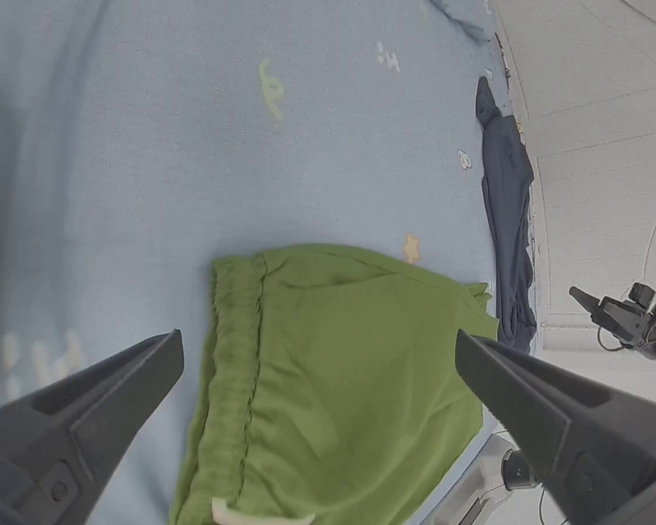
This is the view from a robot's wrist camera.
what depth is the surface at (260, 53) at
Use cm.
19.7cm.
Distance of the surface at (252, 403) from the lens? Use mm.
179mm.
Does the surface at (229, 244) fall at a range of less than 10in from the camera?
Yes.
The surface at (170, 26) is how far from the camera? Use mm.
147mm.
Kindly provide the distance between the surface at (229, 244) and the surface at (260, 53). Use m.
0.153m.
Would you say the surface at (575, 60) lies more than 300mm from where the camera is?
Yes.
